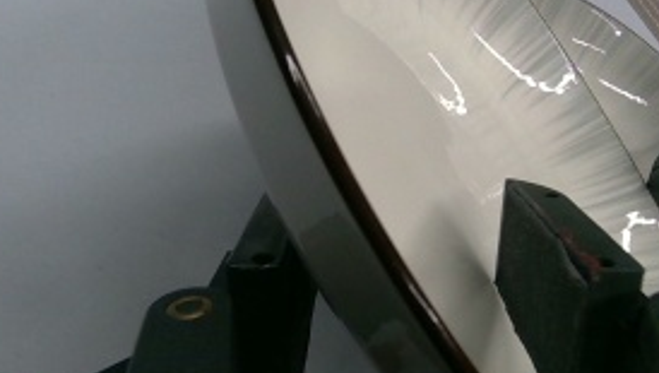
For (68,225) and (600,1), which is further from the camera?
(600,1)

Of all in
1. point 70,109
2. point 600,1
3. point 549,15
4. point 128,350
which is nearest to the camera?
point 128,350

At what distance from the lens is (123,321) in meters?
0.13

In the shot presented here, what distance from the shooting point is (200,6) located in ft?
0.62

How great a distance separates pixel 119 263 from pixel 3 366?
0.109ft

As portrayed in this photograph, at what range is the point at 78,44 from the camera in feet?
0.53

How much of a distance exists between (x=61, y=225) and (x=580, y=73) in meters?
0.20

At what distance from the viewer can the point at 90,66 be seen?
160mm

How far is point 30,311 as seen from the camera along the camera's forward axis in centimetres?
12.4

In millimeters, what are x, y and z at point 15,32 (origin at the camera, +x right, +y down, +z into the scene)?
(-91, -45, 156)

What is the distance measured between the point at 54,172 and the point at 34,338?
44 mm

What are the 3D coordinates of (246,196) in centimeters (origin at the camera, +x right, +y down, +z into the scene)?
(-2.5, 0.3, 16.0)

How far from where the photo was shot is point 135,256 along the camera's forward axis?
5.49 inches

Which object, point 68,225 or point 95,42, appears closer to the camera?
point 68,225

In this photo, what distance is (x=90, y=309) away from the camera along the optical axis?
129 mm

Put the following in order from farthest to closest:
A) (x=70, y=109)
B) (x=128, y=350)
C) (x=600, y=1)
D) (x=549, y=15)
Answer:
(x=600, y=1)
(x=549, y=15)
(x=70, y=109)
(x=128, y=350)

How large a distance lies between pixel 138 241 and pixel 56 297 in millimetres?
23

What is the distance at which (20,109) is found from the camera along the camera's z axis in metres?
0.15

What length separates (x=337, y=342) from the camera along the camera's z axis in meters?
0.15

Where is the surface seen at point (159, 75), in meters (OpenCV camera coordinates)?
(-0.053, -0.035, 0.168)
